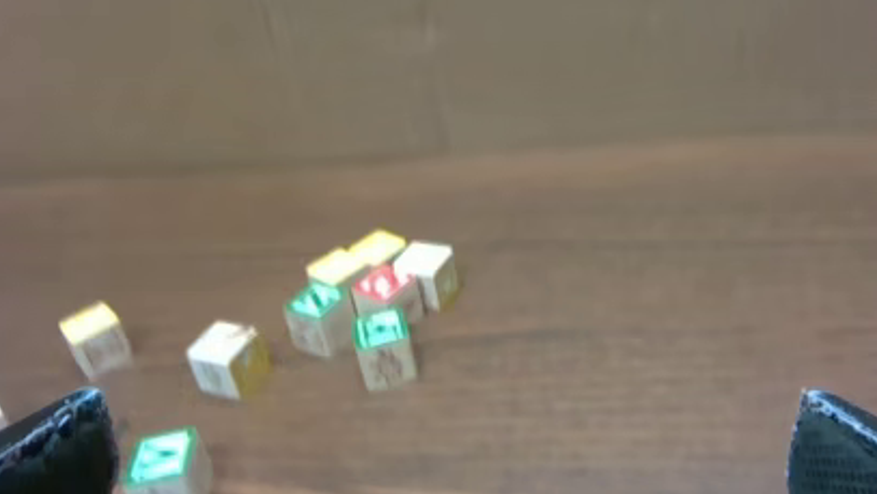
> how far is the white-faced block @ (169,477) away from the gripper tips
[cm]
approximately 28.4 cm
